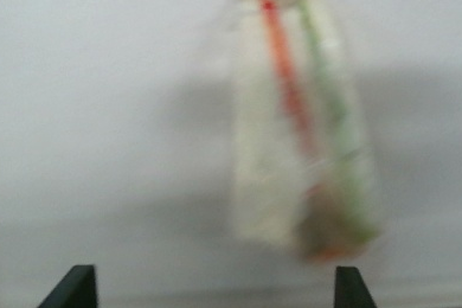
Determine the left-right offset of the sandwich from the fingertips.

The arm's lateral step to align the jaws with the sandwich is 4.3 cm right.

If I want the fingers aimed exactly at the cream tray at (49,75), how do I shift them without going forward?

You point straight at the cream tray after moving 10.4 cm left and 6.6 cm up.

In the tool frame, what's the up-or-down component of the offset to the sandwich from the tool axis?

In the wrist view, the vertical jog that puts the tool tip in line with the sandwich is 3.2 cm up.

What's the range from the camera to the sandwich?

The range from the camera to the sandwich is 27.6 cm.

